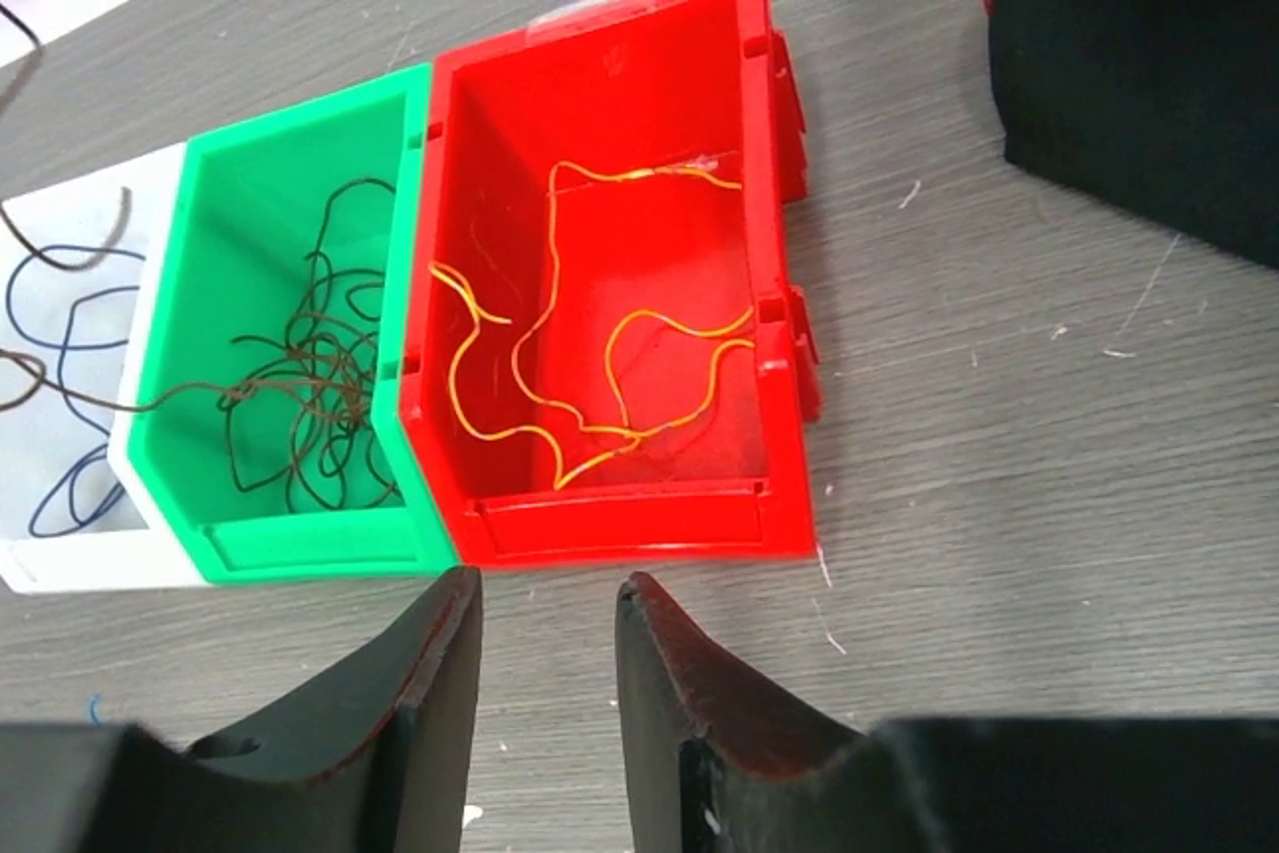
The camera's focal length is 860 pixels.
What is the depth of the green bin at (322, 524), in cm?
34.1
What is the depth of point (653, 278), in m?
0.33
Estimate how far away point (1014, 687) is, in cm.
25.1
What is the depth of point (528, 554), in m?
0.29
